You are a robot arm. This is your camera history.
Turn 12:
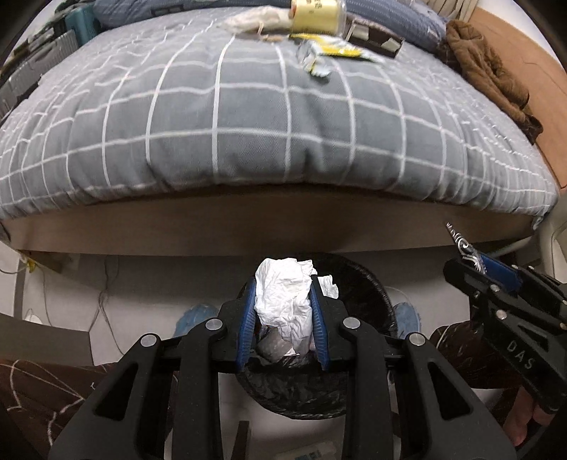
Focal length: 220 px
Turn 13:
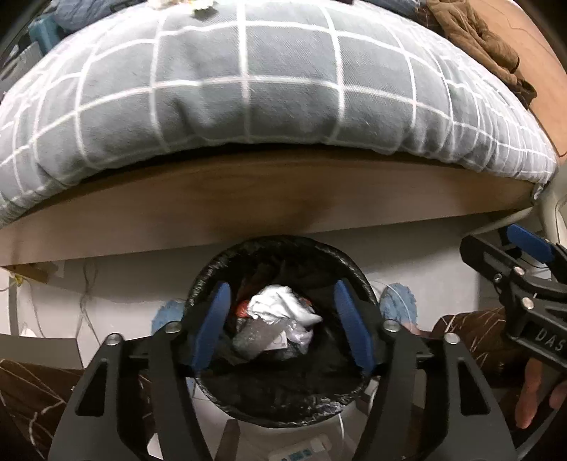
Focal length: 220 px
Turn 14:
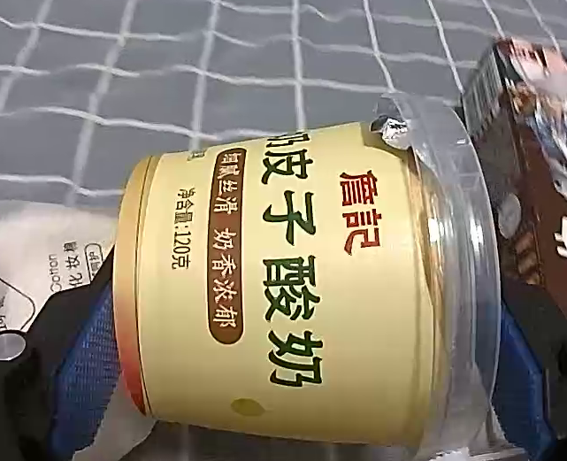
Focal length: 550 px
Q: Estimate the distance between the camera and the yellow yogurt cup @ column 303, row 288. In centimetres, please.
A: 9.2cm
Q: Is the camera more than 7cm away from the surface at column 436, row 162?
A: yes
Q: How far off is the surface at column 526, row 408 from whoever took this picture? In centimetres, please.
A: 7.7cm
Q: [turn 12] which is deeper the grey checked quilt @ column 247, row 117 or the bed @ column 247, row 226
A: the bed
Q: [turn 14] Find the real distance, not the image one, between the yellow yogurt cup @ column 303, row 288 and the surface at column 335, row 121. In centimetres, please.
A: 18.0cm
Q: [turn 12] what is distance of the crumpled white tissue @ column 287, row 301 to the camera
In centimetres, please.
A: 10.2cm
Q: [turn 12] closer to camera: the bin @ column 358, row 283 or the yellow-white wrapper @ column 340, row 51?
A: the yellow-white wrapper
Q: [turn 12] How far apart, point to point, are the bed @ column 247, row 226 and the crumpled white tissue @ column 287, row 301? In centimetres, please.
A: 16.5cm
